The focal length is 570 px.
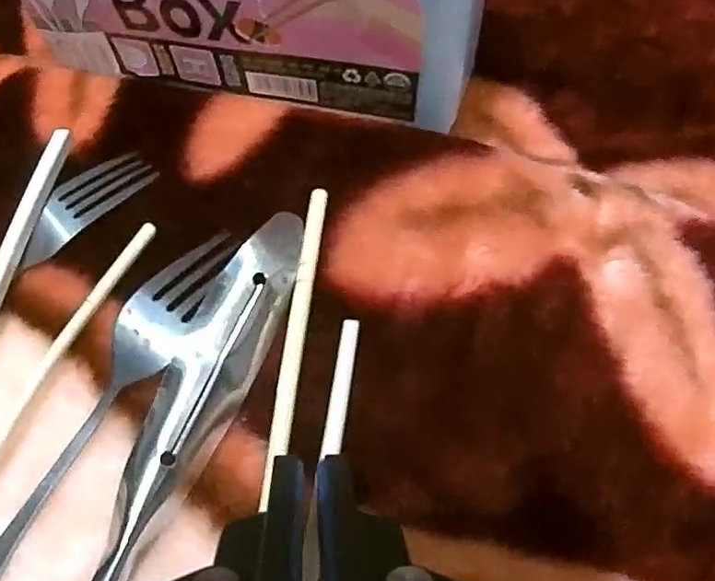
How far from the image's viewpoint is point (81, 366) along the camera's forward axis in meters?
0.153

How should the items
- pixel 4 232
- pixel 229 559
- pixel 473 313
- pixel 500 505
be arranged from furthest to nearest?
1. pixel 4 232
2. pixel 473 313
3. pixel 500 505
4. pixel 229 559

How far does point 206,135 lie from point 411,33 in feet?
0.261

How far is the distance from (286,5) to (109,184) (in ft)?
0.280

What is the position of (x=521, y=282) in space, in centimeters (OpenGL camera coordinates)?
(4.7, 0.3, -15.9)

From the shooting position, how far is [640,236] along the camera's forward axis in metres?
0.163

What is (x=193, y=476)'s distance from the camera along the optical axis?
13.7 cm

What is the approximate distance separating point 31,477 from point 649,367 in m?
0.181

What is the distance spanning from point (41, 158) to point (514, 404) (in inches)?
7.39

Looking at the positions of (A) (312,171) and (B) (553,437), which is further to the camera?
(A) (312,171)

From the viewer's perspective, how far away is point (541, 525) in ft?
0.426

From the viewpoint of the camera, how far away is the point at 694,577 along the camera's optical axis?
119mm

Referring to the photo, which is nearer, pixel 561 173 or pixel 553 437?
pixel 553 437

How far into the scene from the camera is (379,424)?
143 millimetres

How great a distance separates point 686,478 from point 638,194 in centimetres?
9.3

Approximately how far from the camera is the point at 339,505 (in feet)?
0.323

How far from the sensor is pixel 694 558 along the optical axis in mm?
122

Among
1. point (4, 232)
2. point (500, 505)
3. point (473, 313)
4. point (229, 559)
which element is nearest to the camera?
point (229, 559)

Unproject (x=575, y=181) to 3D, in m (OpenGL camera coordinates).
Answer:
(0.072, 0.036, -0.175)

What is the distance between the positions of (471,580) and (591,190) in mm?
124

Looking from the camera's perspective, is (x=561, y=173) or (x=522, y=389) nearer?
(x=522, y=389)

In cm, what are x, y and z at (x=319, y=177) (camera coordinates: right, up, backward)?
(-1.2, 3.6, -17.8)

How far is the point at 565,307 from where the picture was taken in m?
0.155
